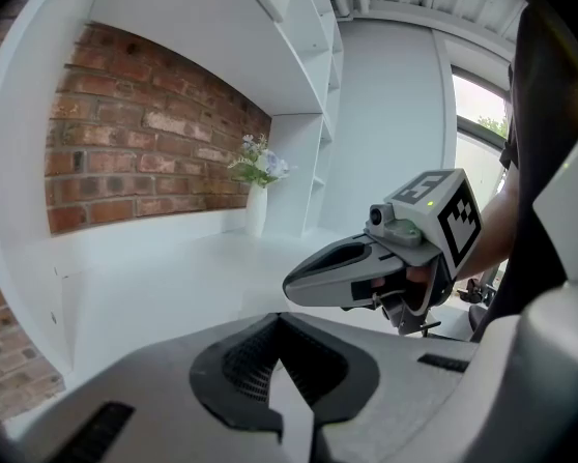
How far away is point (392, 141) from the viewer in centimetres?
72.6

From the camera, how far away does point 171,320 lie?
0.534 feet

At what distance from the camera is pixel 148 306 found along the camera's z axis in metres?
0.168

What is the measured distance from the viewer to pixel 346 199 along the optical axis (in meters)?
0.861

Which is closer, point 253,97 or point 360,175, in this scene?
point 253,97

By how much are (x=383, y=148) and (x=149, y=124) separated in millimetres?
1016

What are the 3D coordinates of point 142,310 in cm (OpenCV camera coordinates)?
(-21.2, 11.5, 15.7)

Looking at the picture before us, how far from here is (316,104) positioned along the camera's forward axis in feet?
1.550

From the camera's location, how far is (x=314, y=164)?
588mm

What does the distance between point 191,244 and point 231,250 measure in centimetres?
11.9

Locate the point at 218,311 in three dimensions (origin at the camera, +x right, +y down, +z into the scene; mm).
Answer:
(-106, 121, 206)

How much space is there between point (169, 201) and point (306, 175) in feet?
1.629

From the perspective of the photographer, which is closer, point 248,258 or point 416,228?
point 416,228

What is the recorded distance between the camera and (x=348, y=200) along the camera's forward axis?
2.822 ft

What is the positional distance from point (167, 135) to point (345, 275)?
0.528 meters

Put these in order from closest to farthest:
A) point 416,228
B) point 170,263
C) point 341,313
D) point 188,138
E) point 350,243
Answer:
point 416,228
point 350,243
point 341,313
point 170,263
point 188,138

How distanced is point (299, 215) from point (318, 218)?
30.4cm

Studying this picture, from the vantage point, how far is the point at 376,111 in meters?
0.705

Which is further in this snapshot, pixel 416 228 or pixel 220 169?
pixel 220 169

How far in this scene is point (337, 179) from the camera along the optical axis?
0.850 m

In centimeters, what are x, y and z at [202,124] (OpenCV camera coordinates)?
(-27.6, -35.5, 41.3)

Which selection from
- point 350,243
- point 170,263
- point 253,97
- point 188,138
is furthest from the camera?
point 253,97

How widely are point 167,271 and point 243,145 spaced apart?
41.2 centimetres
